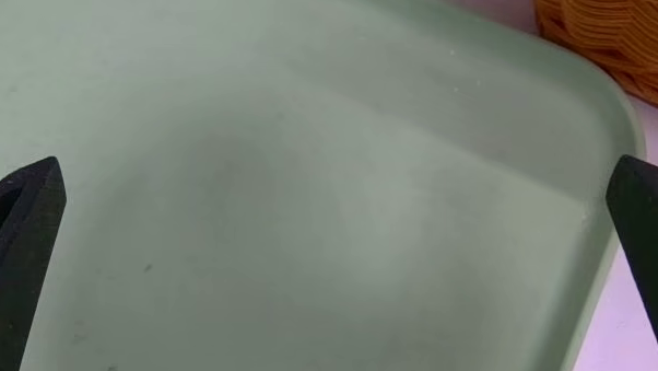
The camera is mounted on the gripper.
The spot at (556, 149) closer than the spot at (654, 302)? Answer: nope
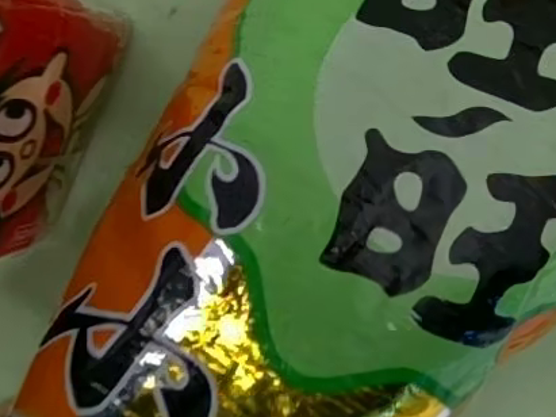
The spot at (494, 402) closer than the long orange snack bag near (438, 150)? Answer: nope
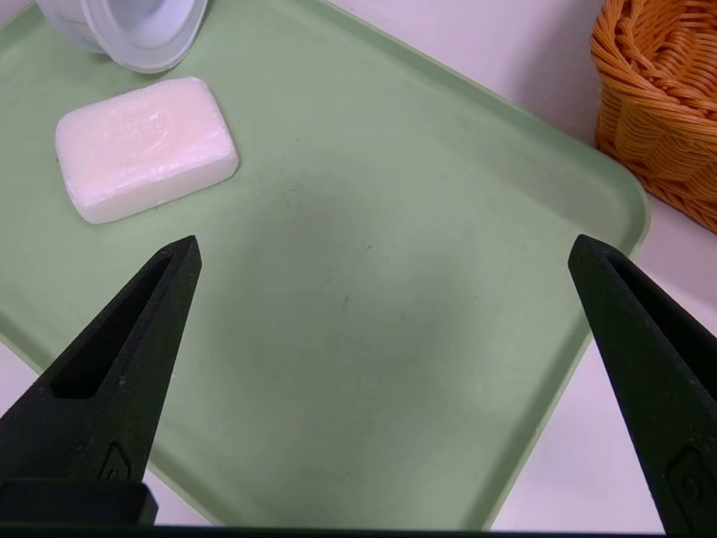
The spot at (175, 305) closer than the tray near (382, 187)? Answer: yep
